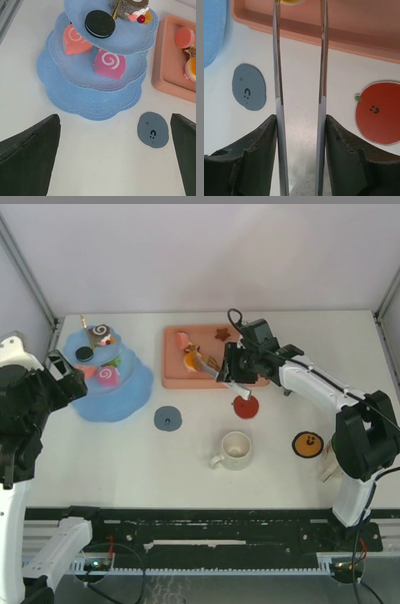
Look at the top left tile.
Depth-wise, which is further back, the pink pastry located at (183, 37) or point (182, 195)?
the pink pastry located at (183, 37)

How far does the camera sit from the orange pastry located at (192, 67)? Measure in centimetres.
Close to 53.2 cm.

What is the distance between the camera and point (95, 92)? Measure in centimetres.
I'd say 51.0 cm.

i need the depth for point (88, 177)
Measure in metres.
Somewhere near 0.457 m.

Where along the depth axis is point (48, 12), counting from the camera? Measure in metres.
I'd say 0.554 m.

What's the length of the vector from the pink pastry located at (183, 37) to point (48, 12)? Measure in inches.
About 14.6 in, straight-line.

